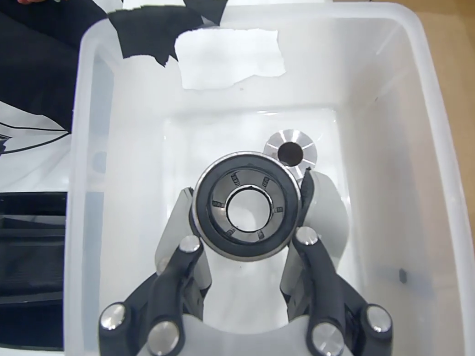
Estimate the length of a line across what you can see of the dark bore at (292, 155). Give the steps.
Physical size ≈ 1.8 cm
Opposite edges: (279, 146), (301, 161)
Size in pixels = √((301 − 279)² + (161 − 146)²) = 27 px
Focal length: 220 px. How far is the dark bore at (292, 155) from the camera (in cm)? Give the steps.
Depth = focal length × physical size / size in pixels = 220 × 1.8 / 27 = 14.7 cm
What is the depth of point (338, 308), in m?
0.065
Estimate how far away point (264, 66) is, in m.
0.158
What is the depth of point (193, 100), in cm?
19.5
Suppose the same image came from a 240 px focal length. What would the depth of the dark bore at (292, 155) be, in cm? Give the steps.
Depth = focal length × physical size / size in pixels = 240 × 1.8 / 27 = 16.0 cm
